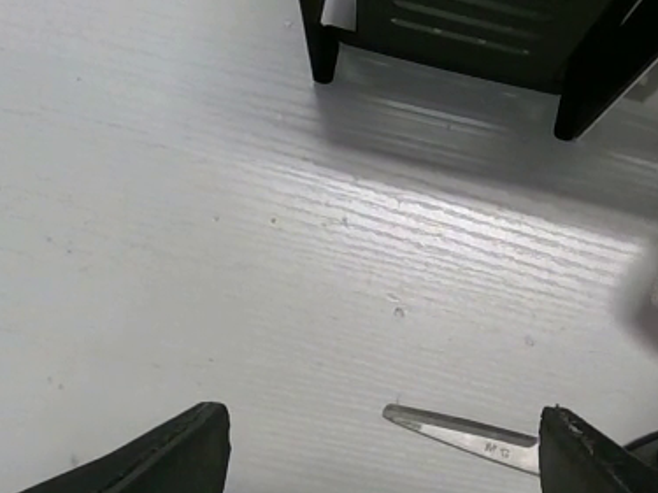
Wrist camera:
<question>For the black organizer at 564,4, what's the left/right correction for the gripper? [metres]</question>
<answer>Estimate: 0.051 metres to the right.</answer>
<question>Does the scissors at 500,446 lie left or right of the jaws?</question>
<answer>The scissors at 500,446? right.</answer>
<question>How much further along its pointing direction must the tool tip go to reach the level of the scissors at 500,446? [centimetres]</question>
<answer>6.1 centimetres more.</answer>
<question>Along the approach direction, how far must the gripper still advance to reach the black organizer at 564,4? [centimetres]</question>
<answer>12.1 centimetres along the approach axis.</answer>
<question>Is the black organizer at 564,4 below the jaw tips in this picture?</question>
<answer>No.</answer>
